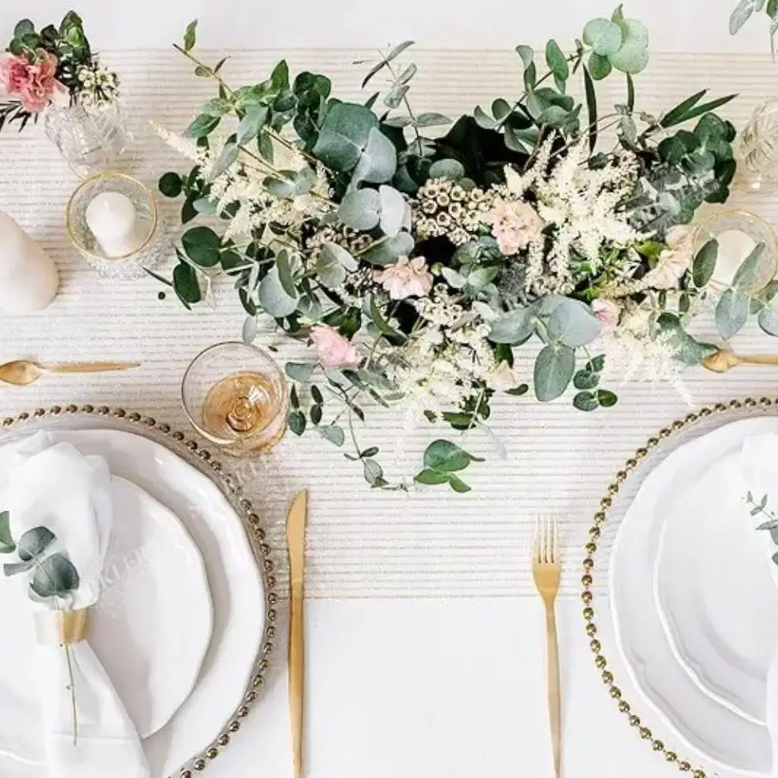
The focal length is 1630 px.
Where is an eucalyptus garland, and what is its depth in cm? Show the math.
Pixel: (460, 235)
Edges: (185, 235), (758, 249)
Size in the image = sqrt((758 - 185)**2 + (249 - 235)**2) = 573 px
True size ~ 44.3 cm
Distance = focal length * true size / size in the image = 1630 * 44.3 / 573 = 126.0 cm
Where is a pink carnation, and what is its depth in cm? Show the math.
Pixel: (514, 226)
Edges: (489, 211), (539, 241)
Size in the image = sqrt((539 - 489)**2 + (241 - 211)**2) = 58 px
True size ~ 4.2 cm
Distance = focal length * true size / size in the image = 1630 * 4.2 / 58 = 118.0 cm
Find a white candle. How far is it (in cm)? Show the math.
Pixel: (115, 224)
Edges: (98, 194), (132, 253)
Size in the image = sqrt((132 - 98)**2 + (253 - 194)**2) = 68 px
True size ~ 5.8 cm
Distance = focal length * true size / size in the image = 1630 * 5.8 / 68 = 139.0 cm
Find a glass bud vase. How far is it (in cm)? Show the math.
Pixel: (90, 137)
Edges: (44, 118), (128, 155)
Size in the image = sqrt((128 - 44)**2 + (155 - 118)**2) = 92 px
True size ~ 8.1 cm
Distance = focal length * true size / size in the image = 1630 * 8.1 / 92 = 143.5 cm
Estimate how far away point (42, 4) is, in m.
1.510
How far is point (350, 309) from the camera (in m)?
1.277
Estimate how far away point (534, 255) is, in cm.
121.6
